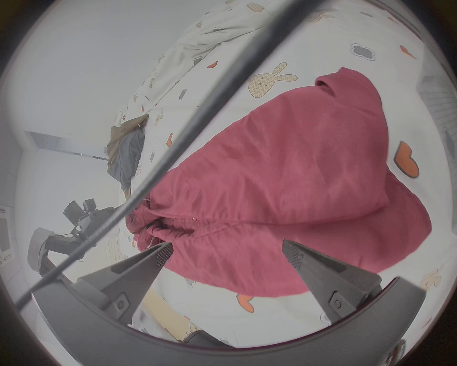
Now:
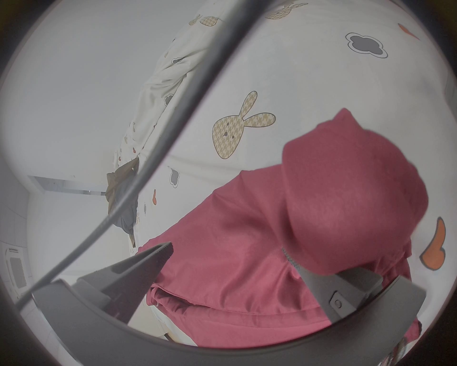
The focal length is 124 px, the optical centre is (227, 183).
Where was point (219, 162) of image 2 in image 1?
[253, 99]
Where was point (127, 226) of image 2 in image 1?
[125, 178]
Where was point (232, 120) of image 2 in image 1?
[266, 76]
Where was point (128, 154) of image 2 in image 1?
[135, 113]
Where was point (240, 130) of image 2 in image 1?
[272, 82]
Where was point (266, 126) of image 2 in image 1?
[291, 81]
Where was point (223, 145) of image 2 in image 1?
[257, 90]
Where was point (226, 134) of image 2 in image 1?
[260, 83]
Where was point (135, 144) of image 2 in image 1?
[145, 102]
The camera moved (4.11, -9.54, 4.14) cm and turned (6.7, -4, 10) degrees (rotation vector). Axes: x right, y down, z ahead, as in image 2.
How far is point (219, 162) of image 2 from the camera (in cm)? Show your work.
Same point in image 1: (253, 99)
Lens distortion: too large to triangulate
Depth by eye ≈ 14.7 cm
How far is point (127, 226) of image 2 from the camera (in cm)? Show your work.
Same point in image 1: (125, 178)
Lens distortion: too large to triangulate
Depth by eye ≈ 51.7 cm
